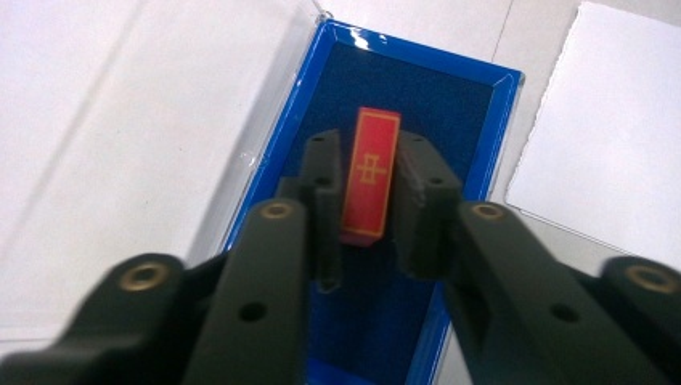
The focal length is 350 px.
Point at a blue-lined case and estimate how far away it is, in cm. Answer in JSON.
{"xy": [469, 113], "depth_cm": 13.2}
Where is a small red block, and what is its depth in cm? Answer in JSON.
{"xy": [370, 172], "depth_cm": 10.2}
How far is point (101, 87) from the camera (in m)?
0.162
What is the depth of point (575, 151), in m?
0.140
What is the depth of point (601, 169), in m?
0.138
